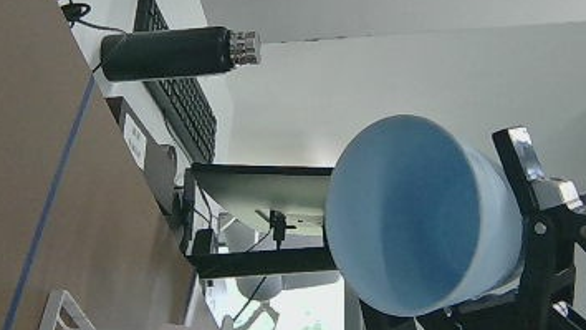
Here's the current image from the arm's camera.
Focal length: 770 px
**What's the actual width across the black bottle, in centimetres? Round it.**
7 centimetres

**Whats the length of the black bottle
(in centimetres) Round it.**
23 centimetres

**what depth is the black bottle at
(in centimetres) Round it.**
109 centimetres

